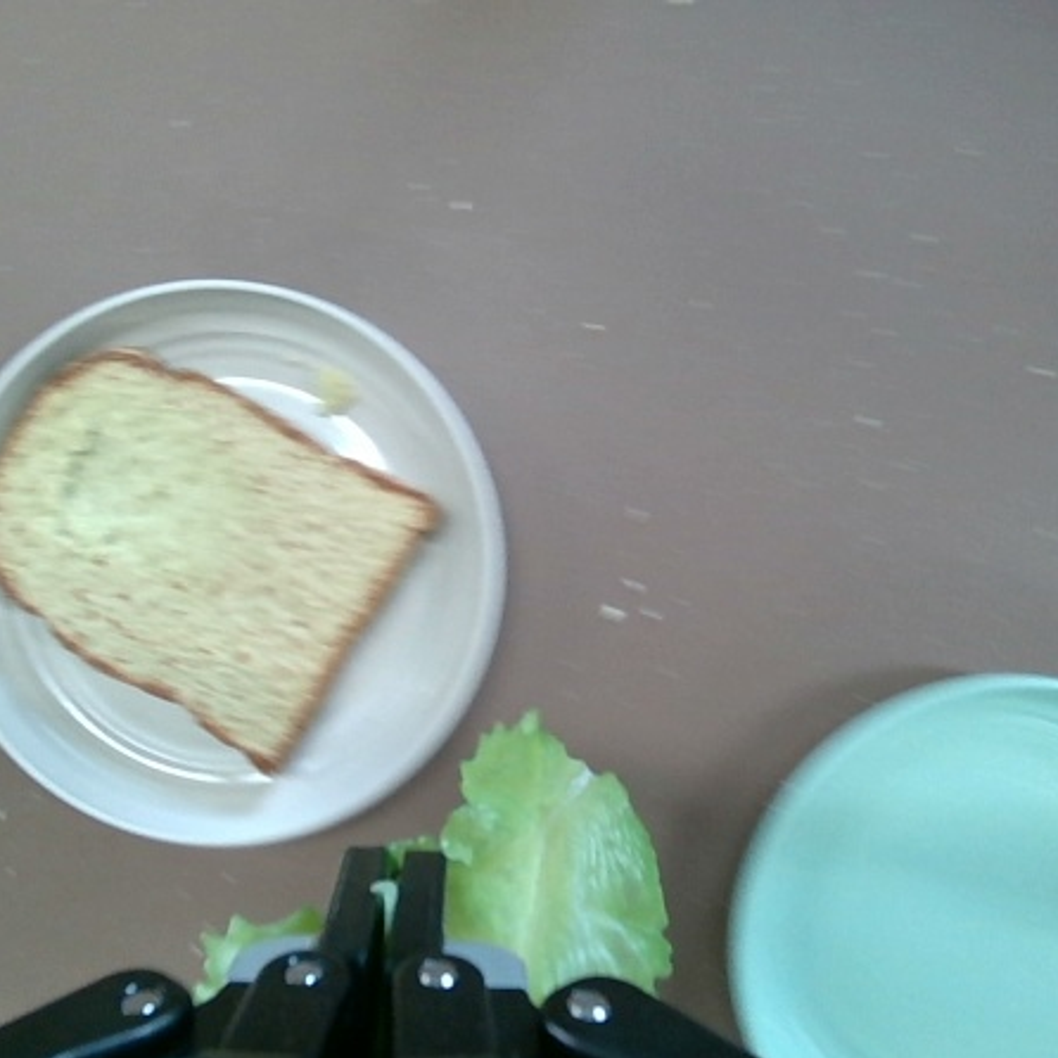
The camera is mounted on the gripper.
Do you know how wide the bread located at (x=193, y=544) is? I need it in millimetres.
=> 140
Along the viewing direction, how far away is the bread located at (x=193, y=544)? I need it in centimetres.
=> 32.5
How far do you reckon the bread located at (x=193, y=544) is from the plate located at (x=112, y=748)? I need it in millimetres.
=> 80
